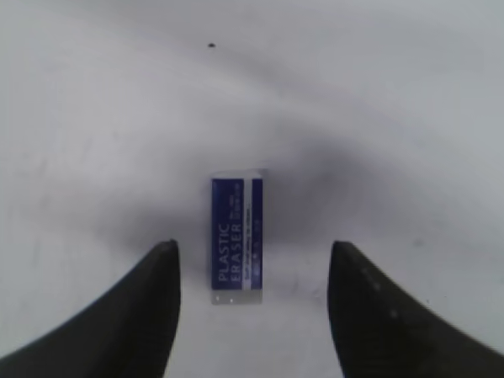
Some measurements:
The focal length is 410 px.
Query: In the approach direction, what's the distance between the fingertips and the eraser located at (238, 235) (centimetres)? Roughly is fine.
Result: 4 centimetres or so.
